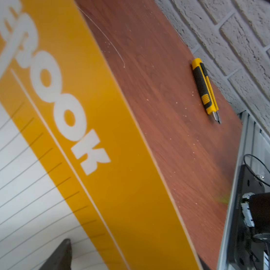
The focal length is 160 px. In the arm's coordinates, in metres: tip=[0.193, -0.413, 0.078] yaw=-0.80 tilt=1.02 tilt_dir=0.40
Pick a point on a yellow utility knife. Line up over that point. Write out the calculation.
Yellow utility knife: pixel (204, 87)
Going straight down, the gripper lands at: (87, 240)
Error right in the image ≈ 0.222 m
Error up in the image ≈ 0.264 m
Image right, in the arm's axes = (cos(yaw), sin(yaw)) = (cos(-0.80), sin(-0.80)) = (0.697, -0.717)
Image up, in the arm's axes = (-sin(yaw), cos(yaw)) = (0.717, 0.697)
Move = error right · image right + error up · image up = 0.222 · (0.697, -0.717) + 0.264 · (0.717, 0.697) = (0.344, 0.025) m
Target = tip + move = (0.193, -0.413) + (0.344, 0.025) = (0.537, -0.388) m
Length of the move = √(0.344² + 0.025²) = 0.345 m
Lined up to begin with (within 0.02 m)? 0.345 ≥ 0.02, so no
